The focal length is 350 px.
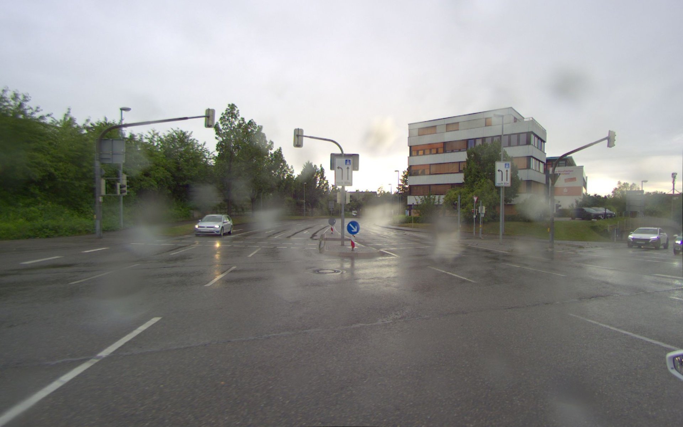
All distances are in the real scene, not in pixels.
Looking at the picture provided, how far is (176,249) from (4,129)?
15.9 metres

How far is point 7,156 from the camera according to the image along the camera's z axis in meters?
19.3

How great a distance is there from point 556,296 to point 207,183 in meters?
35.9

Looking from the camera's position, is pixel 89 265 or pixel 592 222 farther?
pixel 592 222

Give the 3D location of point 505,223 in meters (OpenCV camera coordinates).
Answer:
(18.75, 0.90, 40.68)

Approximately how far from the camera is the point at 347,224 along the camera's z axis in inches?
604

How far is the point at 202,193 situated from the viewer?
4412 cm

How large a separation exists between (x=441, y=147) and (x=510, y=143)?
1021cm

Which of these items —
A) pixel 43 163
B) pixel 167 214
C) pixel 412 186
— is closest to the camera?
pixel 43 163

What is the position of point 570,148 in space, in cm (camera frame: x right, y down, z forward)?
(1385, -396, 2145)

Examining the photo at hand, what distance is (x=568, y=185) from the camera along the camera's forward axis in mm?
73219

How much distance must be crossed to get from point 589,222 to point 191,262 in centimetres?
4357

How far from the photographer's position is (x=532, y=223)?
40.6 m

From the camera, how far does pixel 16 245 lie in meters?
13.8

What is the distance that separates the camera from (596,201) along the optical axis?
67922mm

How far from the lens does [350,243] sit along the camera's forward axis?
1538 cm

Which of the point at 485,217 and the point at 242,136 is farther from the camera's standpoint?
the point at 485,217

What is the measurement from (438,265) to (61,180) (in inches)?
971

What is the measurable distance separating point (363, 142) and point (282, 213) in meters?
51.3

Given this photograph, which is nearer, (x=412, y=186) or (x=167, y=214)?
(x=167, y=214)

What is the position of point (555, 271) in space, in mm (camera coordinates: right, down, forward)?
(6370, 1606, 10544)

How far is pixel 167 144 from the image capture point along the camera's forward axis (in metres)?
37.4

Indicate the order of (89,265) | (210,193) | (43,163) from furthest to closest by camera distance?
(210,193) → (43,163) → (89,265)
